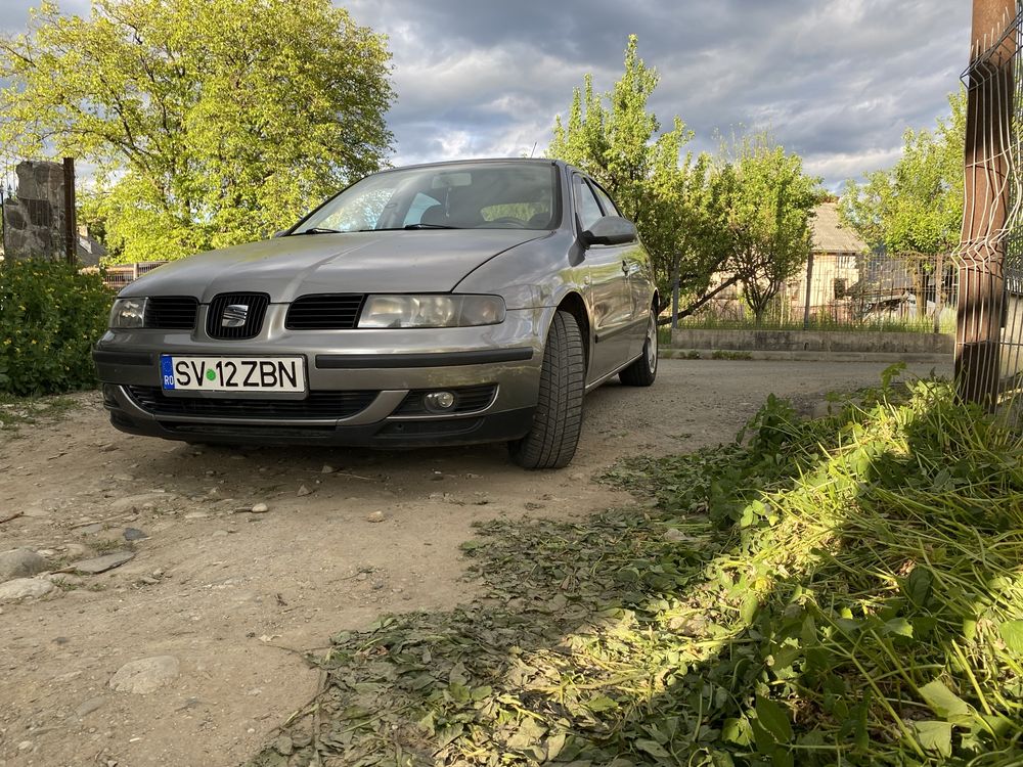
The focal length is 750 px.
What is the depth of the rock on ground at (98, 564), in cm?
237.9
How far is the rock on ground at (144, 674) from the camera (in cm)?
164.2
